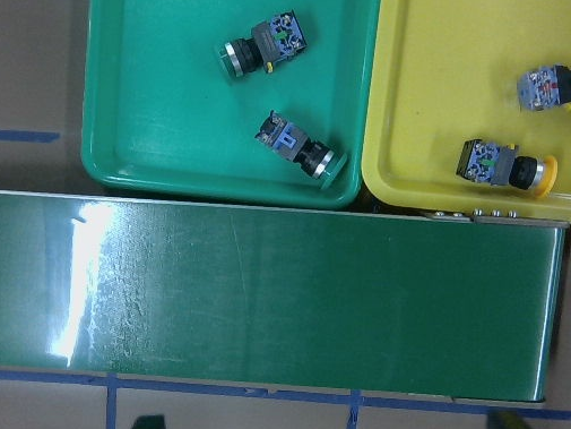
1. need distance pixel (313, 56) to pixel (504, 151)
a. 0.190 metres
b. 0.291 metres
a
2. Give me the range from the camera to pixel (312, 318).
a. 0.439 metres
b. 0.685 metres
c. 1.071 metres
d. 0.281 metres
a
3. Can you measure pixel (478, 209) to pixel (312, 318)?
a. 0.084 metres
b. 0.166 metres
b
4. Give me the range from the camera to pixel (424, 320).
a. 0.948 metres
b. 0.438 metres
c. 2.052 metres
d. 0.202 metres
b
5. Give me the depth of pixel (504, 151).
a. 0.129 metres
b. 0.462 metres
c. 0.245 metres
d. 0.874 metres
b
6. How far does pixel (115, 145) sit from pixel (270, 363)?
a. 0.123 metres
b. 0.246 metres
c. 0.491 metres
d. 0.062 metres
b
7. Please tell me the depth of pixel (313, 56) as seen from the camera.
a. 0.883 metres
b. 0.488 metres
b
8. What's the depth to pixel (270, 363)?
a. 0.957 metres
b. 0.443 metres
b
